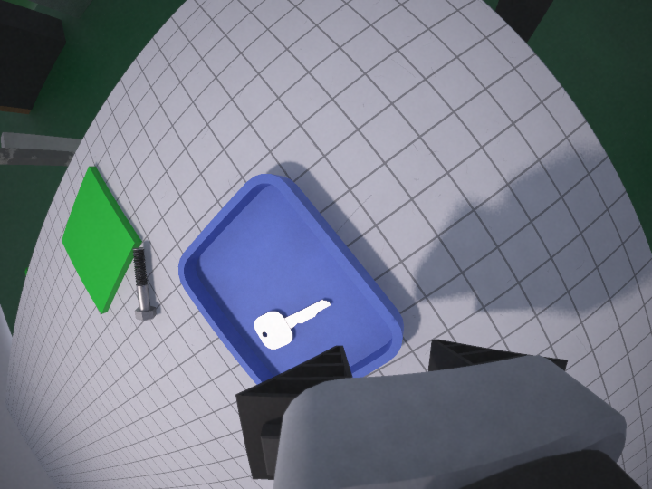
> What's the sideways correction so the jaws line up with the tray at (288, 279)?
left by 1.8 inches
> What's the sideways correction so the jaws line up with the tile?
left by 8.6 inches
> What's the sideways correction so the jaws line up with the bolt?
left by 6.3 inches
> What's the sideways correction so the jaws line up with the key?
left by 1.9 inches
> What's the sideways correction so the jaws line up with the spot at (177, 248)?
left by 5.0 inches
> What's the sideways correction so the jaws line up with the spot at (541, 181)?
right by 3.5 inches
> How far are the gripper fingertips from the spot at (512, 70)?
6.4 inches
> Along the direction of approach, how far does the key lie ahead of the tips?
2.3 inches
